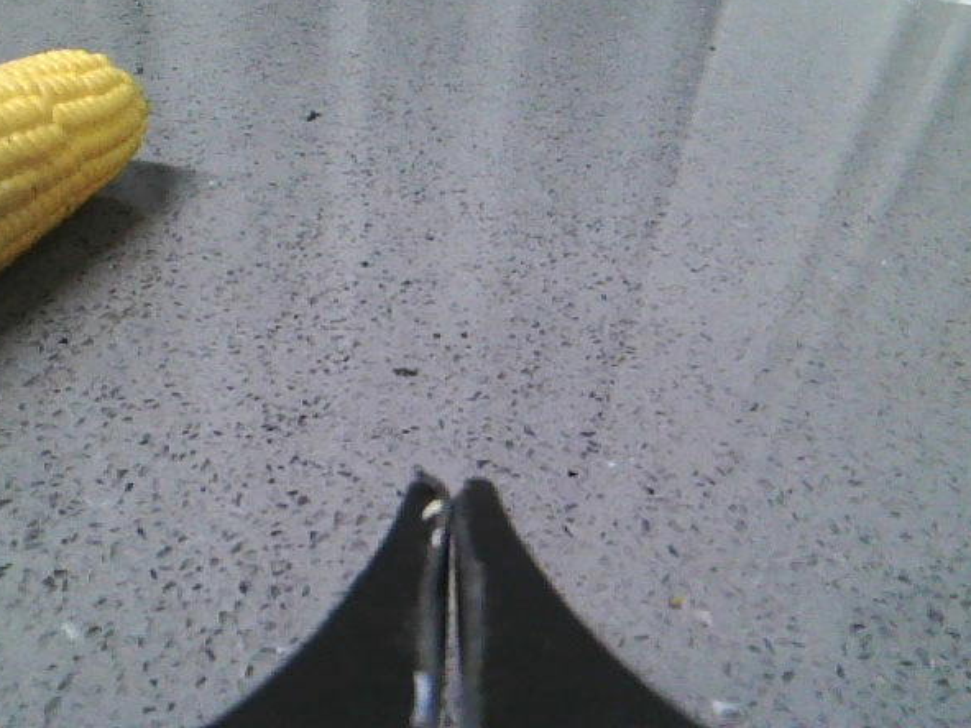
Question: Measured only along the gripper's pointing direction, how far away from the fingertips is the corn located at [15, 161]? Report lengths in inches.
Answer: 4.1 in

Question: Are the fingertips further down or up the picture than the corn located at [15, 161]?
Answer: Down

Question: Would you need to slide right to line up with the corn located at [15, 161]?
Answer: No

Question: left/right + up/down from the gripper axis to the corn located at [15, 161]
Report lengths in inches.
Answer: 4.2 in to the left, then 1.4 in up

